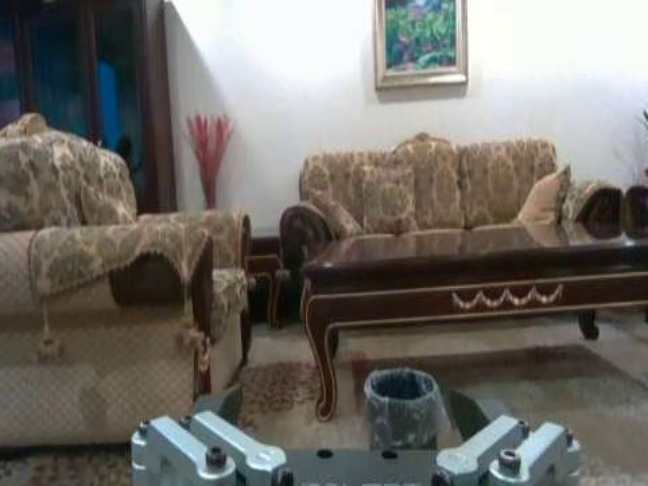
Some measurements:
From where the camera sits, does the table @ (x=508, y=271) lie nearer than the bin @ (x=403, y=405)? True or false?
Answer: false
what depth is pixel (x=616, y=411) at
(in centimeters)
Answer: Roughly 170.6 cm from the viewpoint.
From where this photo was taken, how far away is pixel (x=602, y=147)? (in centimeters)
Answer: I'd estimate 370.5 cm.
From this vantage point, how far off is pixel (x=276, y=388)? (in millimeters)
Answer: 2156 mm, roughly.
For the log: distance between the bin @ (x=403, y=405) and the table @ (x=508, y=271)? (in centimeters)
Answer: Around 77.6 cm.
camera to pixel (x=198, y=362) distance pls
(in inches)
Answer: Roughly 65.2 in from the viewpoint.
